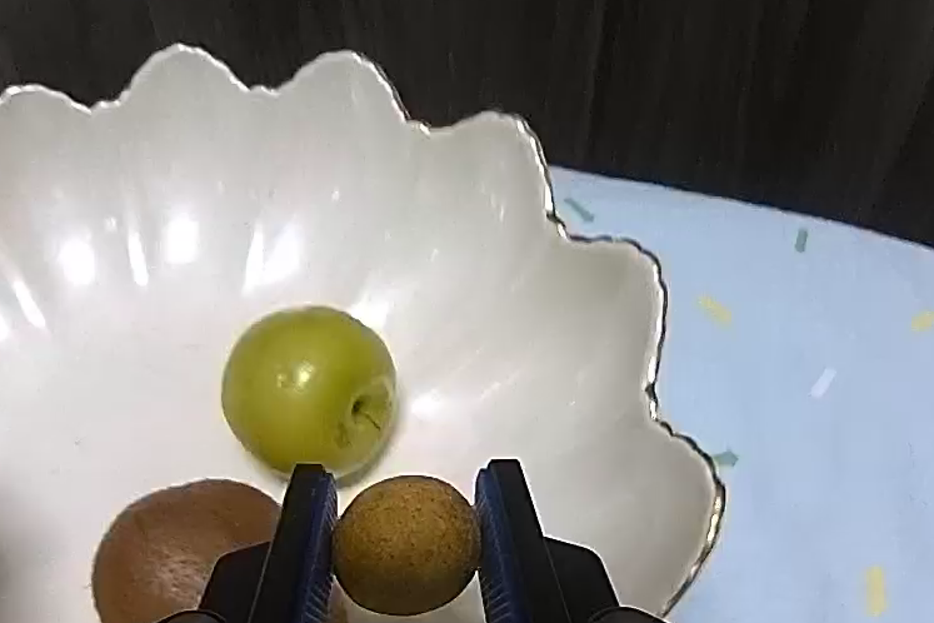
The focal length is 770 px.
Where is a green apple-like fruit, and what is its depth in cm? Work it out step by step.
Location: (306, 388)
Edges: (222, 379), (399, 404)
Apparent size = √((399 - 222)² + (404 - 379)²) = 179 px
Physical size ≈ 4.9 cm
Depth = focal length · physical size / apparent size = 770 · 4.9 / 179 = 21.1 cm
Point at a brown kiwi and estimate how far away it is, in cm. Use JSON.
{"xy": [174, 553], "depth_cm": 15.7}
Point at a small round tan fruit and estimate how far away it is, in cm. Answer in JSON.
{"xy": [404, 543], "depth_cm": 10.2}
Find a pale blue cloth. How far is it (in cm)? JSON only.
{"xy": [892, 398], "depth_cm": 23.5}
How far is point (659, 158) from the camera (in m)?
0.573
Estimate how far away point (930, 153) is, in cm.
33.8
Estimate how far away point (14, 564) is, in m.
0.204
